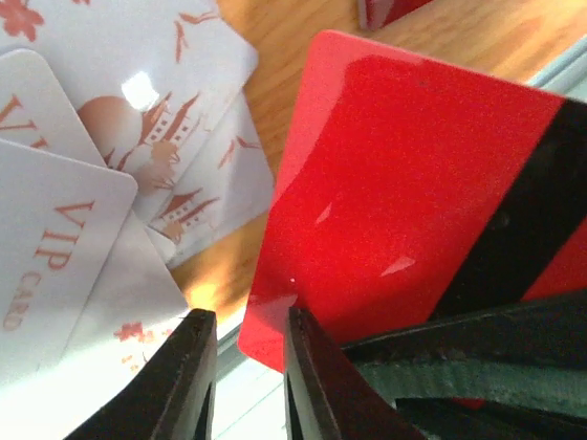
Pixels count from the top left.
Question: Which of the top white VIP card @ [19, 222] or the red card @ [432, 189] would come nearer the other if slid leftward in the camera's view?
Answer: the red card

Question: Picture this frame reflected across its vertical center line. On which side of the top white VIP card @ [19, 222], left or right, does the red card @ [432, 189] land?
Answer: left

